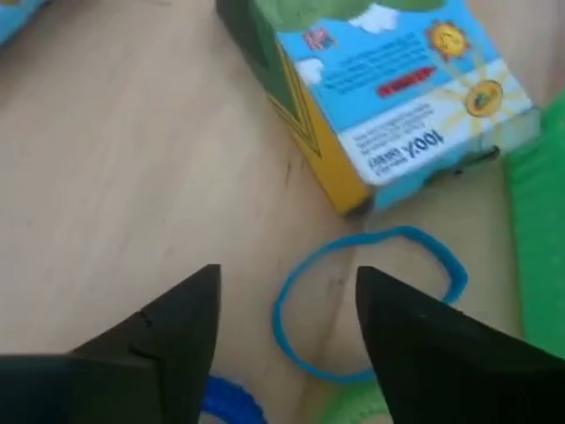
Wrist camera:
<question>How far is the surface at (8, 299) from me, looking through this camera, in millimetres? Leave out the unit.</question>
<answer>107</answer>
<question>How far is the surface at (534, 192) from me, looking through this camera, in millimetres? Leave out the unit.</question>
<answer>141</answer>
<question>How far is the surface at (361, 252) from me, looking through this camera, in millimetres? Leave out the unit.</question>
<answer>136</answer>
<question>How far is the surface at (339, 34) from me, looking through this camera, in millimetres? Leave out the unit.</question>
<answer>127</answer>
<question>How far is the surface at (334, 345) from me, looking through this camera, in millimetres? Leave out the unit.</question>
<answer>126</answer>
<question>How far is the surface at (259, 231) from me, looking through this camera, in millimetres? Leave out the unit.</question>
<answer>130</answer>
